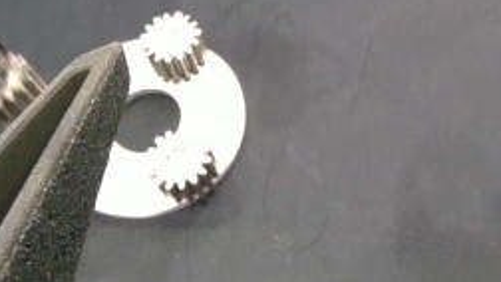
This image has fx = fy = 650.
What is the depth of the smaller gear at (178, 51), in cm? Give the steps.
Actual size ~ 4.6 cm
Endpoints: (159, 16), (191, 75)
Apparent size = sqrt((191 - 159)**2 + (75 - 16)**2) = 67 px
Distance = focal length * actual size / apparent size = 650 * 4.6 / 67 = 44.6 cm
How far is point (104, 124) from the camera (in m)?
0.112
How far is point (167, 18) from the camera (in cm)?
44.1
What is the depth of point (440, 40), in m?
0.475
